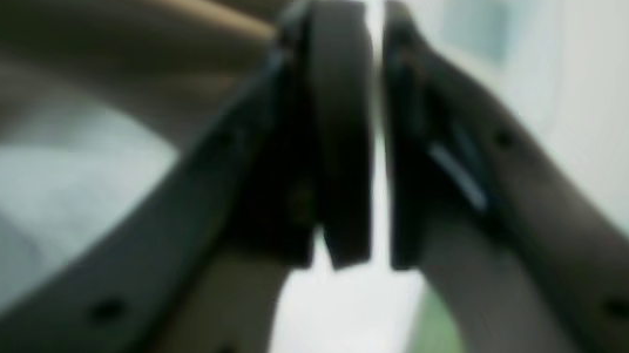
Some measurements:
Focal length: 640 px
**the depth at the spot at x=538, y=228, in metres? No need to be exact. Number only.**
0.07

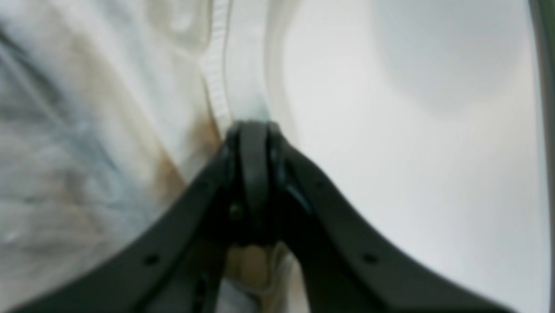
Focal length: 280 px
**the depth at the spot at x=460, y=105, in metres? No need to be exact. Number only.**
0.15

